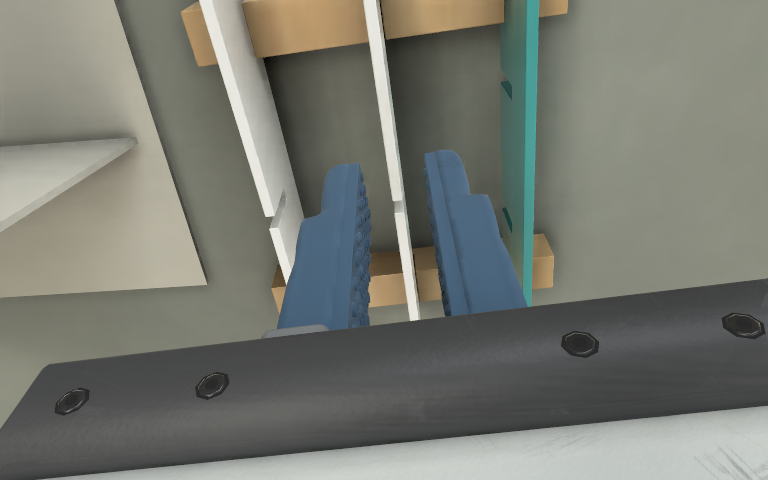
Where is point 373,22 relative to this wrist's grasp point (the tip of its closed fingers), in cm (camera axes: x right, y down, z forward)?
(-0.7, -5.2, 0.3)

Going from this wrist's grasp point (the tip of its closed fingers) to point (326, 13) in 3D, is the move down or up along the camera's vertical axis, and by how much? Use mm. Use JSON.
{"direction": "up", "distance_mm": 66}

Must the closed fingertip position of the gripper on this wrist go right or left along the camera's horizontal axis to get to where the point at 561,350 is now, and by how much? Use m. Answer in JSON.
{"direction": "right", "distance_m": 0.020}

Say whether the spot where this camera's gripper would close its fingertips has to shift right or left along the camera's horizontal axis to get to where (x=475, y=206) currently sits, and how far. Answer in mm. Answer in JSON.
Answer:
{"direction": "right", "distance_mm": 18}

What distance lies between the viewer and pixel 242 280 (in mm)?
286

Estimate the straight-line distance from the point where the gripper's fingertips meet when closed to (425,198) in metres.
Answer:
0.097

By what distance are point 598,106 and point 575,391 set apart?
20.0 centimetres

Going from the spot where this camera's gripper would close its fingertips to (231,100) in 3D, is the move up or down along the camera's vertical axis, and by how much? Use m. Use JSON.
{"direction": "up", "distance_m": 0.031}

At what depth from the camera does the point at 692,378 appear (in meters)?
0.063

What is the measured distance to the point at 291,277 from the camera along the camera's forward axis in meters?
0.114

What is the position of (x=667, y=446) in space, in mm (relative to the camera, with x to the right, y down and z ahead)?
(30, 22, 56)

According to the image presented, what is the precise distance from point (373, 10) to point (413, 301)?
11.9 cm

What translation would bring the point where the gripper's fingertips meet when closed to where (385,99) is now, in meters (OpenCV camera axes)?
(-0.003, -0.031, 0.017)

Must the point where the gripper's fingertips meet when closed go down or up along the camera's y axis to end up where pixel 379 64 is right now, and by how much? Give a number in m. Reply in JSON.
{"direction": "up", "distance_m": 0.041}

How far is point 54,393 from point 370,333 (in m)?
0.047

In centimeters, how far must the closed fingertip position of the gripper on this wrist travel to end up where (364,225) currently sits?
2.1

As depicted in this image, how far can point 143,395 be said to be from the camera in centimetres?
7.4

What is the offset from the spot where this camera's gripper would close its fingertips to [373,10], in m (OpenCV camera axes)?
(-0.007, -0.055, 0.001)

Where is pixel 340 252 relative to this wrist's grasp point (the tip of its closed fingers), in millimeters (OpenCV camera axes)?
(-14, 19, -43)

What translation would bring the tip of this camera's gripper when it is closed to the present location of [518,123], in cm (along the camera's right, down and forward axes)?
(4.6, -2.7, 3.3)
